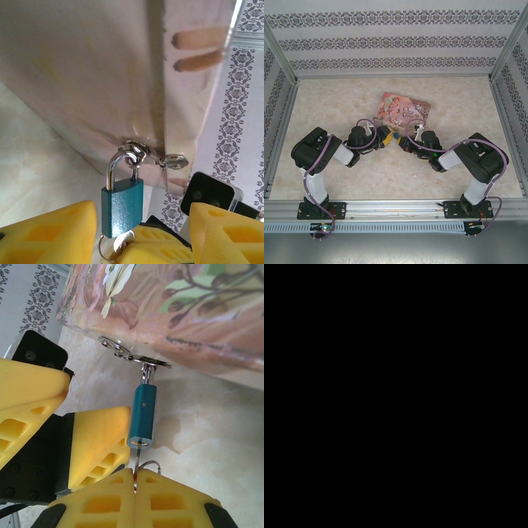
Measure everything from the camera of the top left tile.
fingertip-to-small teal padlock at (122, 206) lateral offset: left: 10 millimetres
fingertip plane to the small teal padlock at (122, 206): 12 millimetres
